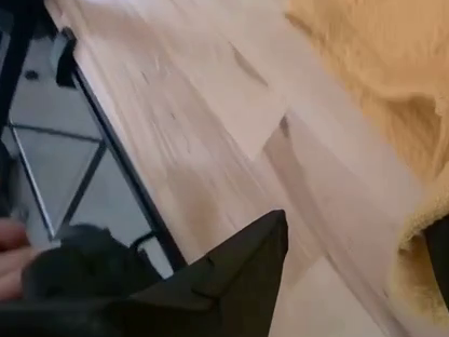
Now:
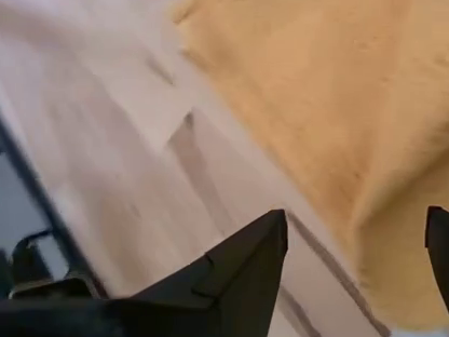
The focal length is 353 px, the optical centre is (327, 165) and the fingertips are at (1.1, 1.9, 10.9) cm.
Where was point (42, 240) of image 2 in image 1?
[148, 243]
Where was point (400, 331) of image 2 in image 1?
out of view
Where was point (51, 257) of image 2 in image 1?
[157, 261]
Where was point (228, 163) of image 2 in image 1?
[328, 175]
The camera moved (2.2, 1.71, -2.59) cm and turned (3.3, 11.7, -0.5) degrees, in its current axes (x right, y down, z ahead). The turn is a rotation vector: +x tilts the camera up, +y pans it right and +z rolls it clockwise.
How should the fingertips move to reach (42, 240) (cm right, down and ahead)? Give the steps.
Match in image 1: (148, 243)
Lens distortion: small
With the camera's turn undone = (148, 243) rotated by (-3.3, -11.7, 0.5) degrees = (40, 275)
Shift in y = 275 - 240 = 35 px
Pixels from centre = 275 - 165 = 110 px
Depth = (focal length × move down - pixels from centre × move ahead) / shift = (353 × 1.71 - 110 × (-2.59)) / 35 = (603.63 - (-284.9)) / 35 = 888.53 / 35 = 25.4 cm
Right of the camera ≈ -20.8 cm
Down from the camera ≈ 5.5 cm
From the fingertips = (right, down, depth) - fingertips = (-20.8, 5.5, 25.4) - (1.1, 1.9, 10.9) = (-21.9, 3.6, 14.5) cm
If I closed now, would that point be between the fingertips? no
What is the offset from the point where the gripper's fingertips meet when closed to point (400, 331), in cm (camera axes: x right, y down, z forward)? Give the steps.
Match in image 1: out of view, so can't triangulate
Depth ≈ 16.1 cm
Right of the camera = (x - centre x) × depth / focal length = (400 - 327) × 16.1 / 353 = 3.3 cm
Down from the camera = (y - centre y) × depth / focal length = (331 - 165) × 16.1 / 353 = 7.6 cm
From the fingertips = (right, down, depth) - fingertips = (3.3, 7.6, 16.1) - (1.1, 1.9, 10.9) = (2.2, 5.7, 5.2) cm
If I closed now, would that point be between the fingertips? no
